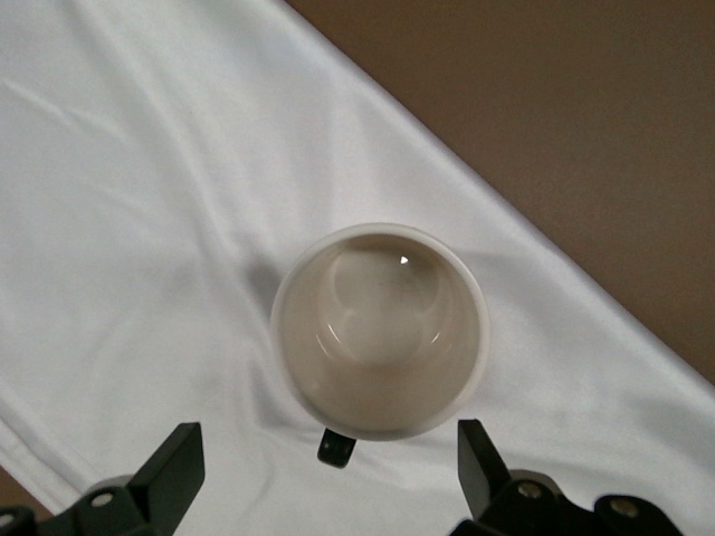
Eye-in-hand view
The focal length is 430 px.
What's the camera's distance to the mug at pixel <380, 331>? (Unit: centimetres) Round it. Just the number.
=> 24
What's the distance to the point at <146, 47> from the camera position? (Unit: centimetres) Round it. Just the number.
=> 25
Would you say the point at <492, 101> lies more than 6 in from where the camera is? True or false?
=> true
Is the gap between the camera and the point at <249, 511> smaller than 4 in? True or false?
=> false
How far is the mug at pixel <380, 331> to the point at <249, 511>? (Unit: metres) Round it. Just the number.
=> 0.14
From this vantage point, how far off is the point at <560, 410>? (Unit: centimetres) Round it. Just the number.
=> 24
